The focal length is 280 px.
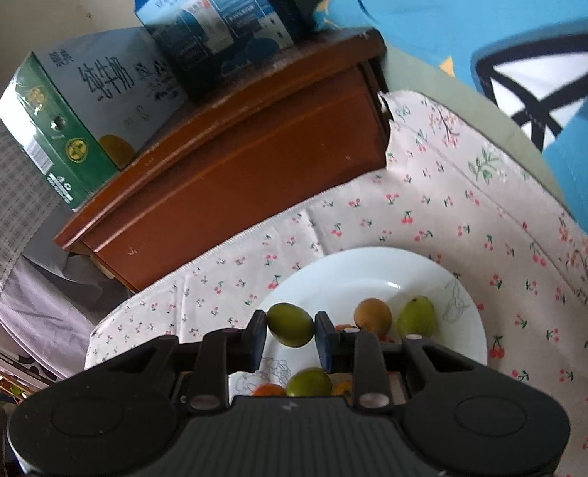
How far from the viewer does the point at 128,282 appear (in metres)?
0.40

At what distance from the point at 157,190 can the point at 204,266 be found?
0.12 metres

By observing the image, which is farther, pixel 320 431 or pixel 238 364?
pixel 238 364

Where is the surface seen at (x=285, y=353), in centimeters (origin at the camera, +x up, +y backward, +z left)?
(-9.8, -23.1, 0.7)

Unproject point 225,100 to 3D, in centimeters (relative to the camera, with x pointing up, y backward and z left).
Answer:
(13.5, -25.2, 6.6)

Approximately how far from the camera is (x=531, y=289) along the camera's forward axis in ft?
0.51

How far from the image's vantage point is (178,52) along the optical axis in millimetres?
423

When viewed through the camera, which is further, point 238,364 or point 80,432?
point 238,364

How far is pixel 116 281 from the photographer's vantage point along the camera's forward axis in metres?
0.57

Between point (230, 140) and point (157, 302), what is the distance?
250 mm

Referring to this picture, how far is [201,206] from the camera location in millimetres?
341

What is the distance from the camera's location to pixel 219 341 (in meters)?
0.09

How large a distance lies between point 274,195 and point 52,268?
0.50m

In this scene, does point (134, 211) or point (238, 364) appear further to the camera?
point (134, 211)

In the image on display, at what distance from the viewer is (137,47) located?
354 millimetres

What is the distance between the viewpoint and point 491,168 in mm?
161

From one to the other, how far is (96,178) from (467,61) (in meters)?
0.37

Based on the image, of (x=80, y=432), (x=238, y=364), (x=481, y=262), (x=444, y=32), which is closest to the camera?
(x=80, y=432)

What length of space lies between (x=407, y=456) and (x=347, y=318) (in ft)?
0.64

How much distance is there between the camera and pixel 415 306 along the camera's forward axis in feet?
0.60

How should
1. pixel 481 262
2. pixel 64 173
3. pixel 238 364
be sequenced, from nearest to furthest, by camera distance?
pixel 238 364
pixel 481 262
pixel 64 173

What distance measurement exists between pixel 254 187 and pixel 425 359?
29.7 centimetres

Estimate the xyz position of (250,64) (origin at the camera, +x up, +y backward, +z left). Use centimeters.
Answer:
(29.6, -42.0, 7.2)
